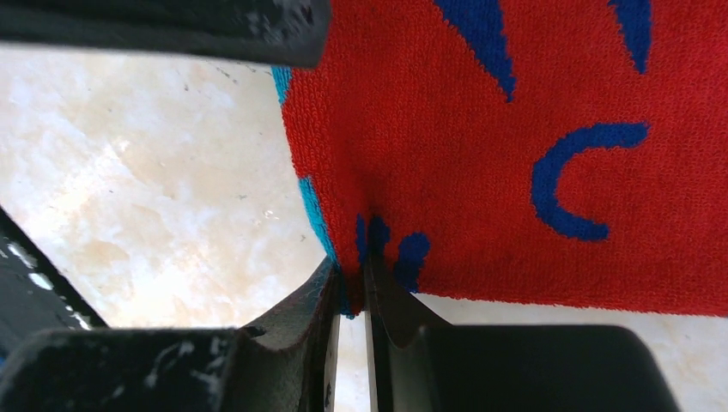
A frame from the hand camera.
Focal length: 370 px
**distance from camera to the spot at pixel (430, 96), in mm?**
120 millimeters, roughly.

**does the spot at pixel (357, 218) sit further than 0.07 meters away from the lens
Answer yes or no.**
yes

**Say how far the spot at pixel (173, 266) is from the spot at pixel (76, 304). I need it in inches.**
2.6 inches or so.

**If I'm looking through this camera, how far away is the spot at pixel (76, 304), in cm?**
Approximately 18.8 centimeters.

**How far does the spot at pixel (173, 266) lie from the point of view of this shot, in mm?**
172 millimeters.

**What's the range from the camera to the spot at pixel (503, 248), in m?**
I'd estimate 0.129 meters.

